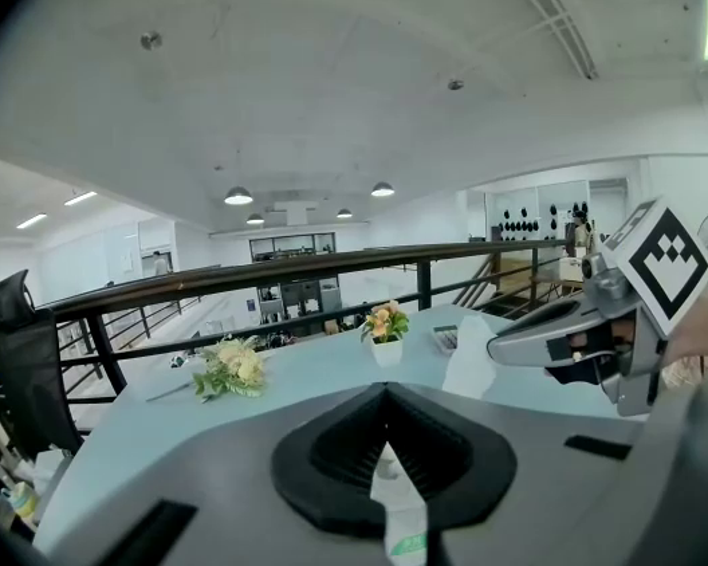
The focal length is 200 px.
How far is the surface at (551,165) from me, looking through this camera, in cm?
195.8 cm
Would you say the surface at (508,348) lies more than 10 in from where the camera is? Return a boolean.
false
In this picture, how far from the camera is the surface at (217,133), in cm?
269.7 cm
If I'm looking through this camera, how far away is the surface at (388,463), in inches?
7.1 in
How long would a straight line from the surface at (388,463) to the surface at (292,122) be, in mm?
4226 mm
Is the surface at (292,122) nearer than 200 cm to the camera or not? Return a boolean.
false
